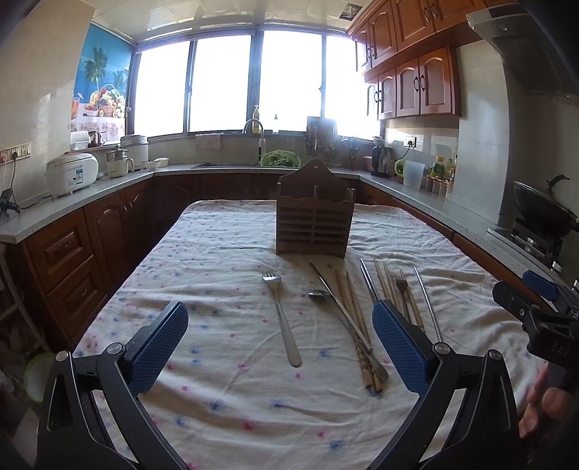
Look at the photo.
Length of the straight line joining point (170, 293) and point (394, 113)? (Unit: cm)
168.9cm
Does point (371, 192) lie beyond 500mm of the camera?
yes
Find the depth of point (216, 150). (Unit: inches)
70.8in
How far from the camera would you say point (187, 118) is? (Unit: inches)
71.9in
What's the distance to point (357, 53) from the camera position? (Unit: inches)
56.0in
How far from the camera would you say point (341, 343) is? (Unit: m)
0.236m
